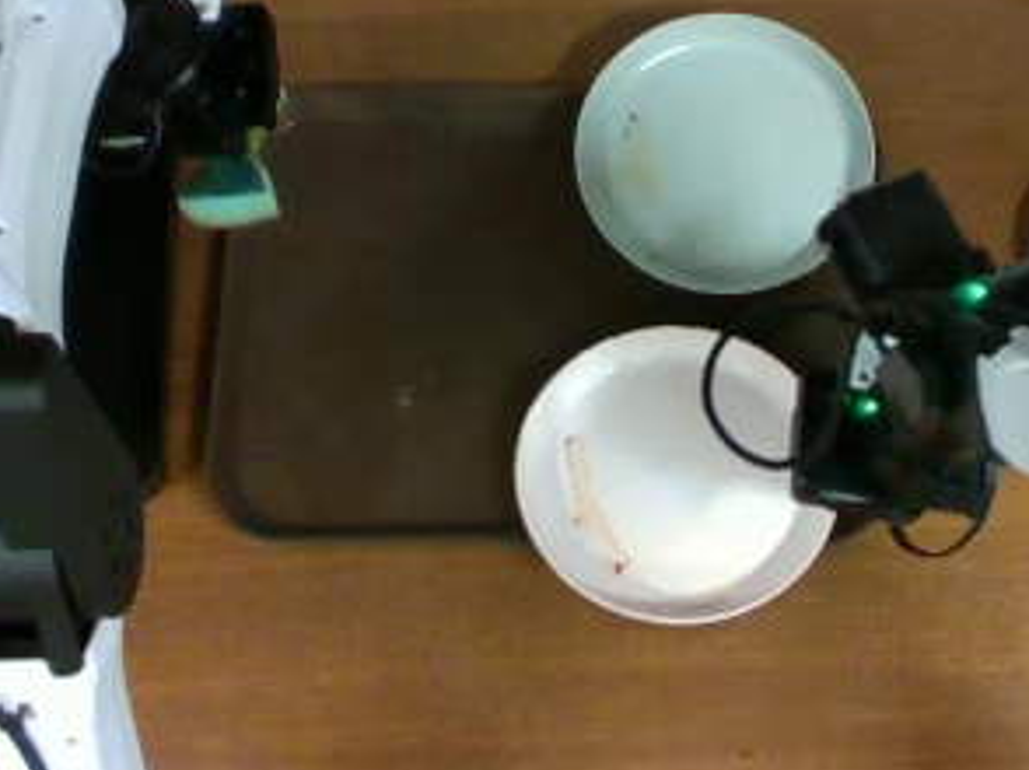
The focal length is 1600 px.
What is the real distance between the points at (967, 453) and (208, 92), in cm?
40.3
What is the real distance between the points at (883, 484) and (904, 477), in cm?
1.9
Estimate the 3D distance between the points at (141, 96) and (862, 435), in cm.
38.3
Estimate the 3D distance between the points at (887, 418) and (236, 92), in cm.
35.4
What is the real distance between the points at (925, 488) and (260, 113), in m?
0.376
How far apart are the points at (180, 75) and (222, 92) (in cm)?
3.6
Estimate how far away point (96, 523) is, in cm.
54.2
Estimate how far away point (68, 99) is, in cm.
59.0
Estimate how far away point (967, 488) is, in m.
0.809
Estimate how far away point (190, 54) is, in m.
0.750
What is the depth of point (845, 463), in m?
0.800
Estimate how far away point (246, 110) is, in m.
0.782
